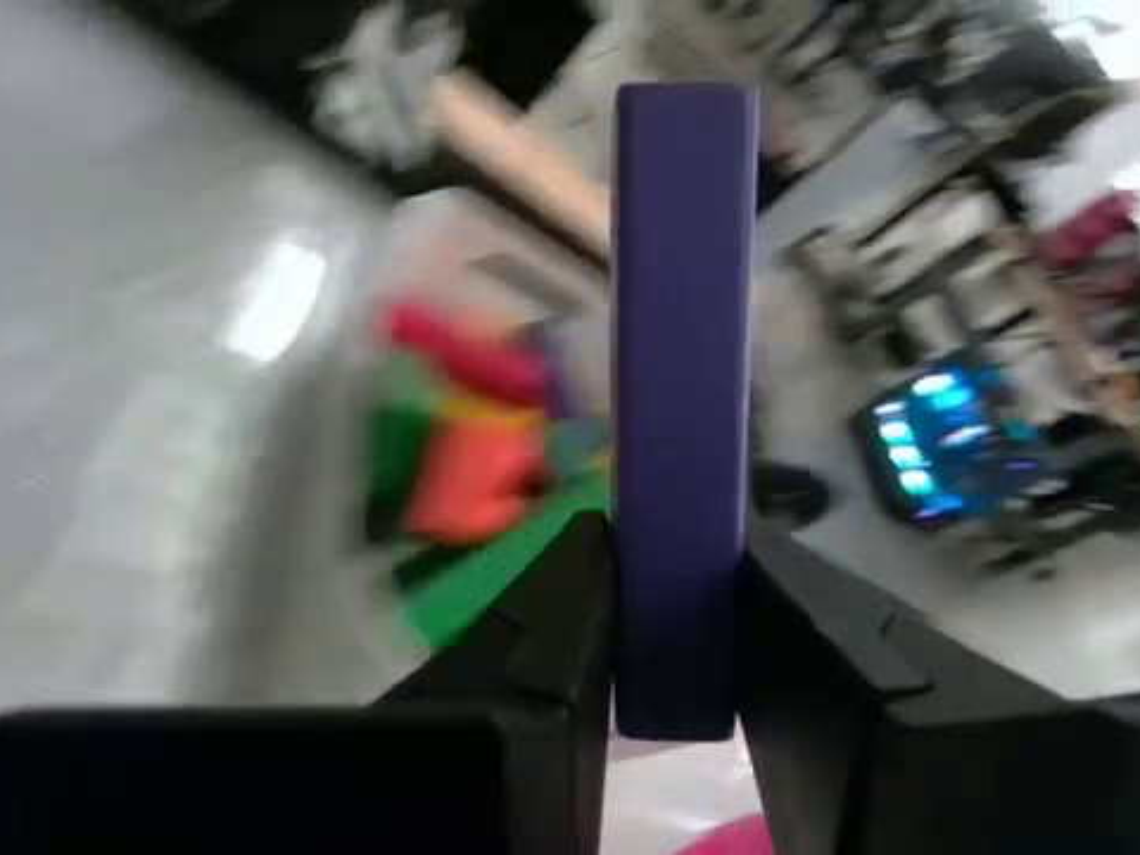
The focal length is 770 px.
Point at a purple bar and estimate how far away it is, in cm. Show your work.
Location: (685, 153)
Edges: (668, 737), (687, 86)
Apparent size = sqrt((687 - 668)^2 + (737 - 86)^2) = 651 px
True size: about 7.3 cm
Distance = focal length * true size / apparent size = 770 * 7.3 / 651 = 8.6 cm
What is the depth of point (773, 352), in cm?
304.9
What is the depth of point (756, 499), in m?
0.495
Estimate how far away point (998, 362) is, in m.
2.989
